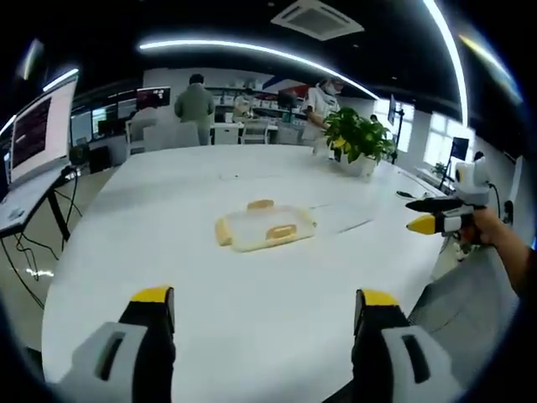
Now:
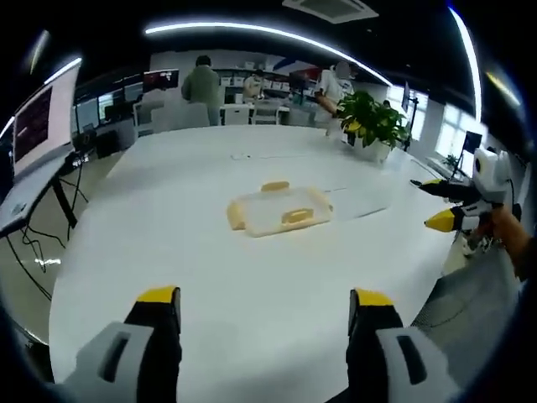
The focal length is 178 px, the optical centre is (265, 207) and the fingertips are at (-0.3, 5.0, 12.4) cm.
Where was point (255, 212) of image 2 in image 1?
[242, 228]
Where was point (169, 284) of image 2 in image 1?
[162, 285]
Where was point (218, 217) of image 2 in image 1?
[206, 233]
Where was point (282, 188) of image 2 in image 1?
[267, 206]
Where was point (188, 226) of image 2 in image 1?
[178, 241]
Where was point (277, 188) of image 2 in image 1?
[262, 206]
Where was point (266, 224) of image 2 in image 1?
[252, 240]
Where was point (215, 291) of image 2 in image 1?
[205, 301]
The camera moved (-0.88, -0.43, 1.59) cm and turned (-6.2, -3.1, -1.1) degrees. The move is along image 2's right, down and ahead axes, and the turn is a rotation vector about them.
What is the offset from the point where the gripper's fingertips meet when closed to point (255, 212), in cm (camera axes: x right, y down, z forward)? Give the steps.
Match in image 1: (242, 228)
Lens distortion: small
With the camera's turn undone = (242, 228) rotated by (6.2, 3.1, 1.1) degrees = (252, 208)
Shift in y = 208 - 212 = -4 px, too small to triangulate
Estimated depth ~ 32.3 cm
Right of the camera = (x - centre x) * depth / focal length = (255 - 265) * 32.3 / 178 = -1.8 cm
Down from the camera = (y - centre y) * depth / focal length = (212 - 207) * 32.3 / 178 = 0.9 cm
Offset = (right, down, depth) - fingertips = (-1.8, 0.9, 32.3) - (-0.3, 5.0, 12.4) = (-1.5, -4.1, 19.9) cm
Between the fingers? no
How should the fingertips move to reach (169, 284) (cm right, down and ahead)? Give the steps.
Match in image 1: (162, 285)
Lens distortion: too large to triangulate
Estimated depth ~ 18.9 cm
Right of the camera ~ -12.5 cm
Down from the camera ~ 9.8 cm
Offset = (right, down, depth) - fingertips = (-12.5, 9.8, 18.9) - (-0.3, 5.0, 12.4) = (-12.2, 4.8, 6.5) cm
Between the fingers? no
